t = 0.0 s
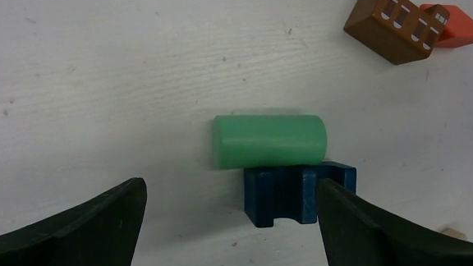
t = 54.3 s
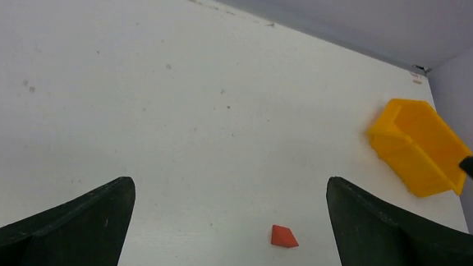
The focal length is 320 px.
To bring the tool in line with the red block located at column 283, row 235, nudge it right.
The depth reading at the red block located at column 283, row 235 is 46.5 cm.
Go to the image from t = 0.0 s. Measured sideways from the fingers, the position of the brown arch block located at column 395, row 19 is 9.2 cm right.
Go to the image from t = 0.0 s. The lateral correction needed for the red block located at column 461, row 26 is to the right.
